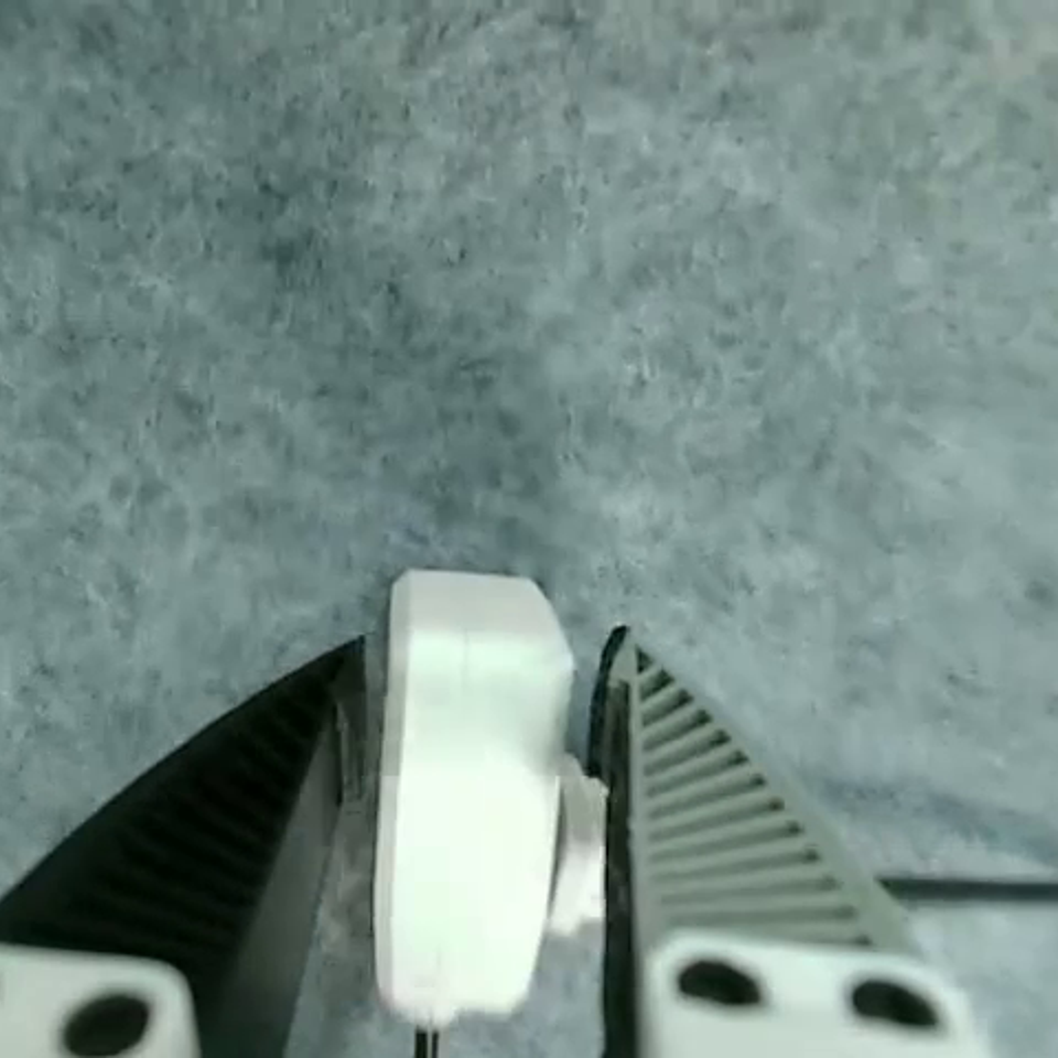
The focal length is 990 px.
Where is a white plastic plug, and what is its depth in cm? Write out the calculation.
Pixel: (472, 816)
Opposite edges: (483, 1012), (497, 576)
Span in pixels = sqrt((497 - 483)**2 + (1012 - 576)**2) = 436 px
Physical span ~ 5.2 cm
Distance = focal length * physical span / span in pixels = 990 * 5.2 / 436 = 11.8 cm
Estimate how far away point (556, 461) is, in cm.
12.8
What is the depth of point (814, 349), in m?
0.122
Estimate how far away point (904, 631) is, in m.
0.129
